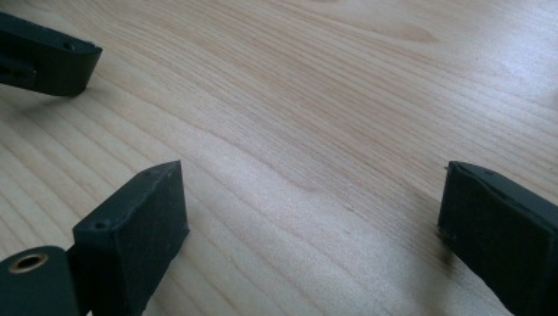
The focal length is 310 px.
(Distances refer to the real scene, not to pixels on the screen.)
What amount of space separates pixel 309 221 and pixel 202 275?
3.7cm

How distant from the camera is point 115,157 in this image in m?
0.114

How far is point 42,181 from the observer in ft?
0.362

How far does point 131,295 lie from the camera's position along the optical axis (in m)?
0.062

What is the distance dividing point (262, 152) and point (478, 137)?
0.081 metres

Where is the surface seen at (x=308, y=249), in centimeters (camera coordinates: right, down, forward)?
(0.9, 2.8, 9.6)

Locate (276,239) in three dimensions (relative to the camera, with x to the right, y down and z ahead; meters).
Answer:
(-0.001, 0.025, 0.098)

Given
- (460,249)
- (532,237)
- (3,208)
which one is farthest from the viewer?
(3,208)

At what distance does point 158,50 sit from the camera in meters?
0.140

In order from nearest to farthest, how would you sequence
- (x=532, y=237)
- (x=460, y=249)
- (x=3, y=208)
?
(x=532, y=237) → (x=460, y=249) → (x=3, y=208)

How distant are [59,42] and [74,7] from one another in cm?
6.2

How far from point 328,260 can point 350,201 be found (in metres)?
0.021

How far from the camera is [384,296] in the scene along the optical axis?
0.089 m

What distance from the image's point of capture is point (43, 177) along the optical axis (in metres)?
0.111

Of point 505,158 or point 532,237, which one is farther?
point 505,158

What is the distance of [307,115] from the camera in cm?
12.1

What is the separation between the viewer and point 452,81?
12.8cm

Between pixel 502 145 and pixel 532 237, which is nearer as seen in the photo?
pixel 532 237

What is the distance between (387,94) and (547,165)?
0.062 meters

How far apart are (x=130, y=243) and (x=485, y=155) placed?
0.116m

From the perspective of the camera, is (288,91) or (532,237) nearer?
(532,237)

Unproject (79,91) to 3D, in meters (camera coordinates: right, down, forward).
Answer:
(-0.080, -0.027, 0.127)

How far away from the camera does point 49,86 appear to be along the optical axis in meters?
0.118
